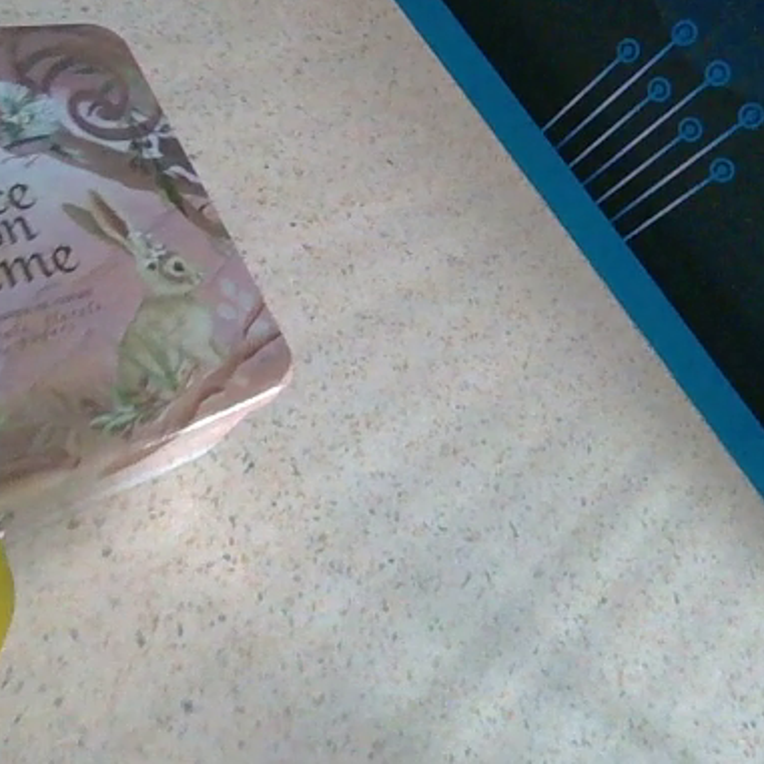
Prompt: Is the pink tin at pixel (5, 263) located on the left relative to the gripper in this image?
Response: yep

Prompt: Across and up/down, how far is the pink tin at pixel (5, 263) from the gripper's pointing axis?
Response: Aligning the claw with the pink tin at pixel (5, 263) in the tool frame takes 13.2 cm to the left and 4.1 cm down.

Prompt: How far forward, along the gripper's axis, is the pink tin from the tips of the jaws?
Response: The approach-axis offset between the TCP and the pink tin is 16.7 cm.

